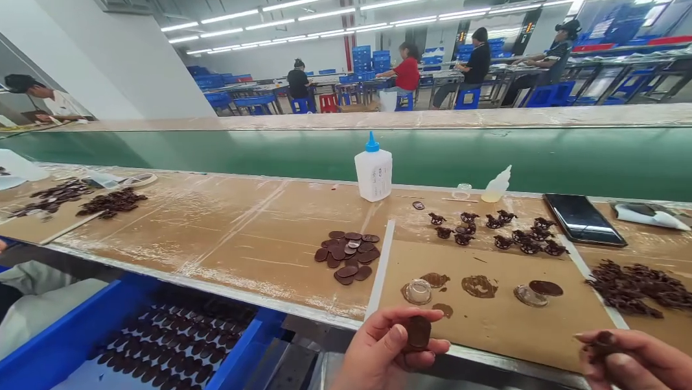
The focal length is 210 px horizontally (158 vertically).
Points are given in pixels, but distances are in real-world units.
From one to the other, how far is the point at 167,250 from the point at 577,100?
17.759 feet

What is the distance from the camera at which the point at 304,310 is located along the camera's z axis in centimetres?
28.9

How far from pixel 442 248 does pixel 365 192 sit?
226 millimetres

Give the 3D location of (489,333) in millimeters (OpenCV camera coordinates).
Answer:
(180, 229, 228)

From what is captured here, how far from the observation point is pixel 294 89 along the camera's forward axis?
3.966 metres

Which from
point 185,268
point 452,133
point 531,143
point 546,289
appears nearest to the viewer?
point 546,289

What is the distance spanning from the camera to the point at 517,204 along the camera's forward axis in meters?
0.443

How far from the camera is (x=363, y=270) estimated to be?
33.6 centimetres

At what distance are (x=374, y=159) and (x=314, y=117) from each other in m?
1.155

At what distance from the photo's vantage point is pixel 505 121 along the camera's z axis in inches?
36.75

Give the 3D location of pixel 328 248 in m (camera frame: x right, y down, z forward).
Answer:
(-0.032, 0.136, 0.384)

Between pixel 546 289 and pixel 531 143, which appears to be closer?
pixel 546 289

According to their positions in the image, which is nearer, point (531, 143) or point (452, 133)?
point (531, 143)

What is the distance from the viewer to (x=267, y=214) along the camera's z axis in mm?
507

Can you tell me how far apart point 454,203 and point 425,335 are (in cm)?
37.4

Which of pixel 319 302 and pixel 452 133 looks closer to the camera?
pixel 319 302

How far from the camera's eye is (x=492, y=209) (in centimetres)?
44.0

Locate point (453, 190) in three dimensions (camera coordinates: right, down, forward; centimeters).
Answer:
(26.6, -1.3, 49.9)

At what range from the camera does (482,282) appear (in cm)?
28.9

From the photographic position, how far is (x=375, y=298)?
0.953 ft

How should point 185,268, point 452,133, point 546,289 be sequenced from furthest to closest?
point 452,133
point 185,268
point 546,289

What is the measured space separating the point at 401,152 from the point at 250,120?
1.269m

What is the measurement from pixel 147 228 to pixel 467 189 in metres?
0.795
